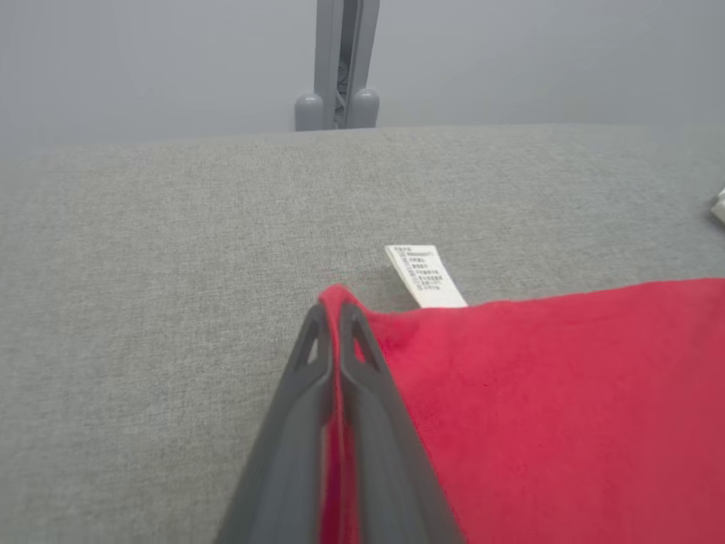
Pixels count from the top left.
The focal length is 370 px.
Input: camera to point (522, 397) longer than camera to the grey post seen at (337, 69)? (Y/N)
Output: N
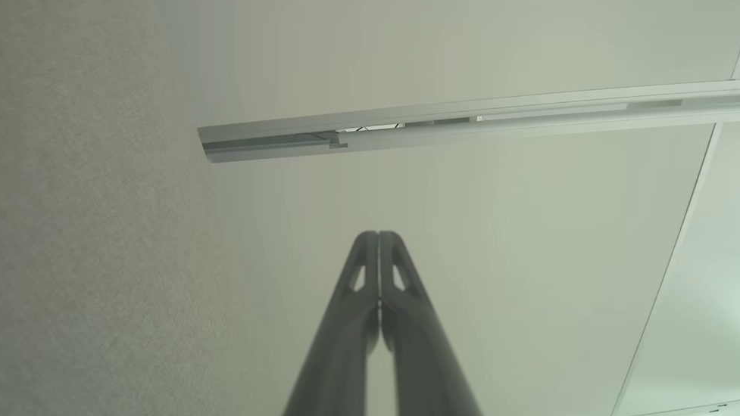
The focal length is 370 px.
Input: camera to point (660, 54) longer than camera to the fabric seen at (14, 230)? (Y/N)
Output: Y
